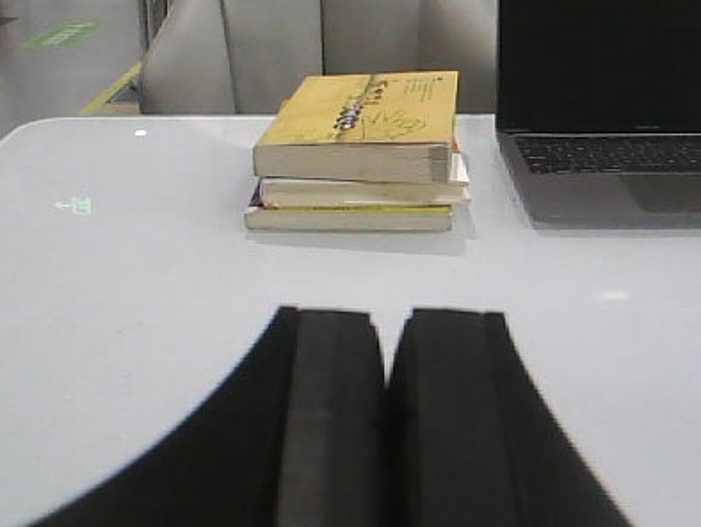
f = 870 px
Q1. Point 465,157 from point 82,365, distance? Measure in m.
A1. Straight-line distance, point 465,157 to point 82,365: 0.413 m.

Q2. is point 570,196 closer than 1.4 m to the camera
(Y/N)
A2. Y

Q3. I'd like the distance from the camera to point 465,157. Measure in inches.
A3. Measured from the camera, point 465,157 is 30.9 in away.

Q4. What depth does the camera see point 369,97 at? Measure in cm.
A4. The z-distance from the camera to point 369,97 is 73.6 cm.

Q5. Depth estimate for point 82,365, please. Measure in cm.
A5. The distance from the camera to point 82,365 is 49.4 cm.

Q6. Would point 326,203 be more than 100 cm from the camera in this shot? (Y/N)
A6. N

